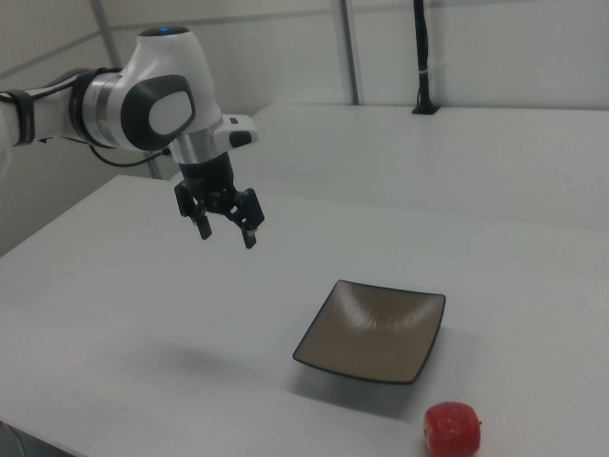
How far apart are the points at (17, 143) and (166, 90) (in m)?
0.19
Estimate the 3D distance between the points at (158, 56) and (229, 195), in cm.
23.4
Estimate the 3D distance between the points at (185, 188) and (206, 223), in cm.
7.5
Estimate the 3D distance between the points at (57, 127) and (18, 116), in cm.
6.1
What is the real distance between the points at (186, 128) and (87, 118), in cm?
13.0
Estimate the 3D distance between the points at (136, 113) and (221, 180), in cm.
19.2
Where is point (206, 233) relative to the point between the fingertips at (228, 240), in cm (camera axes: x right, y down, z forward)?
-3.9, -1.1, 1.7
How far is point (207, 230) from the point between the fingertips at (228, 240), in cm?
4.5
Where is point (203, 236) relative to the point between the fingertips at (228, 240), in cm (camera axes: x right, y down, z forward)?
-4.4, -0.6, 1.0
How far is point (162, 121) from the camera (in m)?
0.72
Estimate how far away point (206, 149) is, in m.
0.82
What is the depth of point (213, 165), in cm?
84.1
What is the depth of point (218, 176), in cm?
85.3
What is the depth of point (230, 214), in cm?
88.9
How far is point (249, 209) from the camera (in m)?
0.87
